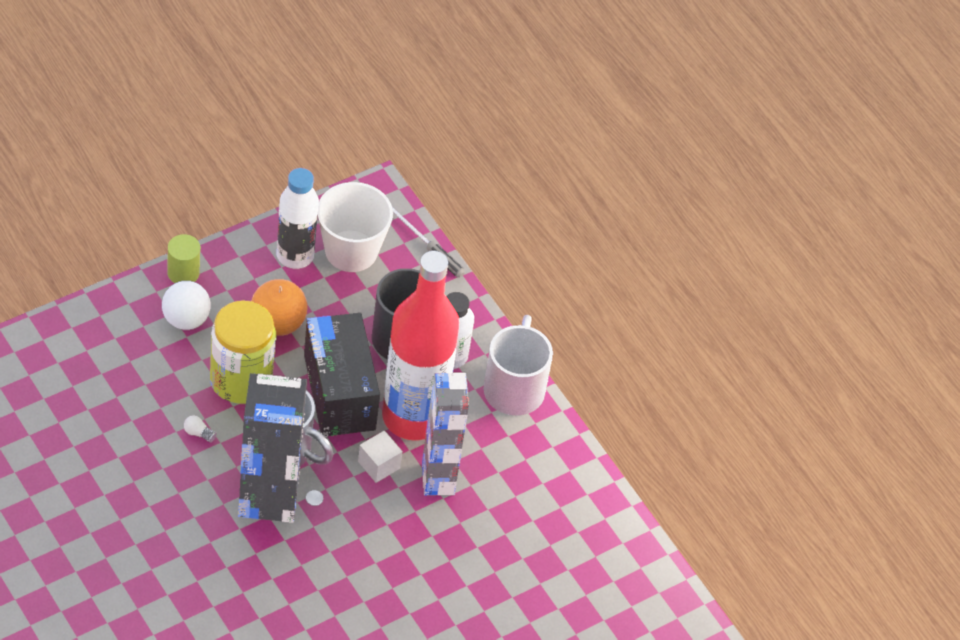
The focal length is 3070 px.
Prompt: The spot at pixel x=547, y=326 — depth? Tell me briefly.
Response: Approximately 4.5 m.

Prompt: What's the range from the camera to the block at x=380, y=456? Tell me briefly.
Response: 3.6 m from the camera.

Prompt: need distance the cup at x=353, y=224 to the box at x=445, y=433
Tell me briefly.
Response: It's about 0.4 m.

Prompt: For this image, is the box at x=445, y=433 less than 6.5 m away from the camera? Return a boolean.
Response: true

Prompt: What depth does the camera see the cup at x=353, y=224 at? Tell me briefly.
Response: Around 3.8 m.

